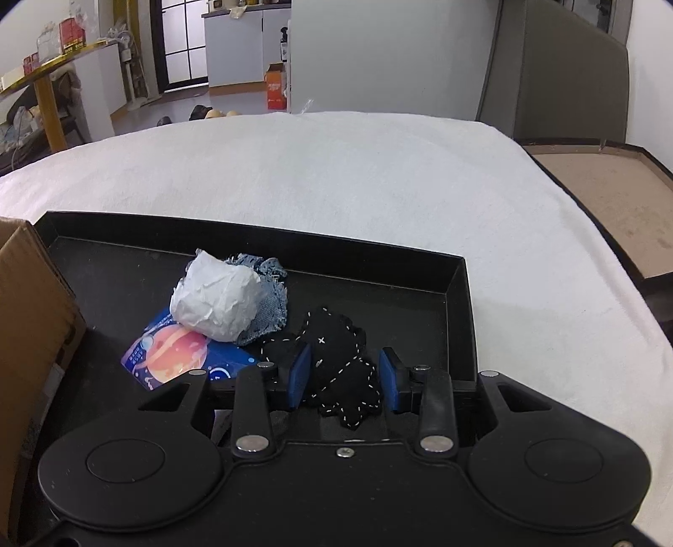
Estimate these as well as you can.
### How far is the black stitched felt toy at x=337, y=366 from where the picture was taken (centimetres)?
14.3 centimetres

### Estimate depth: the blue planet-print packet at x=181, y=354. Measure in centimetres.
14.4 centimetres

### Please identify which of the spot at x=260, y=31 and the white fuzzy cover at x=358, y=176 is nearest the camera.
the white fuzzy cover at x=358, y=176

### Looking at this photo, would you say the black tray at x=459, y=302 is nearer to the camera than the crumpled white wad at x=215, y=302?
no

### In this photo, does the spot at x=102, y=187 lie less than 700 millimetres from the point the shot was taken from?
yes

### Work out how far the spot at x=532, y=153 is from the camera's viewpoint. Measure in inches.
16.6 inches

